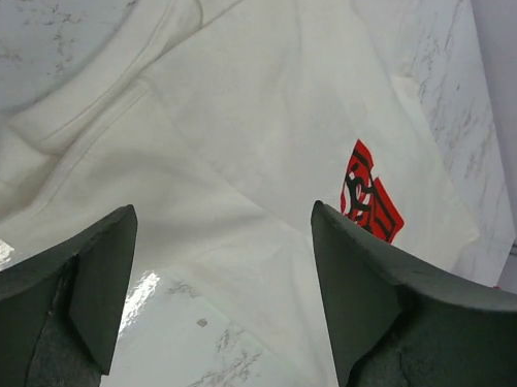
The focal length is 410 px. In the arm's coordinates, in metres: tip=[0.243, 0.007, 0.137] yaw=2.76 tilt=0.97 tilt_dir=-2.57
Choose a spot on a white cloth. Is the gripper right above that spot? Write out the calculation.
White cloth: pixel (219, 117)
Spot straight below the gripper: (91, 175)
Error right in the picture ≈ 0.097 m
Error up in the picture ≈ 0.032 m
Picture right, in the arm's axes = (cos(yaw), sin(yaw)) = (cos(2.76), sin(2.76)) = (-0.928, 0.372)
Picture up, in the arm's axes = (-sin(yaw), cos(yaw)) = (-0.372, -0.928)
Move = error right * picture right + error up * picture up = 0.097 * (-0.928, 0.372) + 0.032 * (-0.372, -0.928) = (-0.102, 0.006) m
Target = tip + move = (0.243, 0.007) + (-0.102, 0.006) = (0.141, 0.013) m
Length of the move = sqrt((-0.102)^2 + 0.006^2) = 0.102 m
Lined up (within 0.02 m)? 0.102 >= 0.02, so no
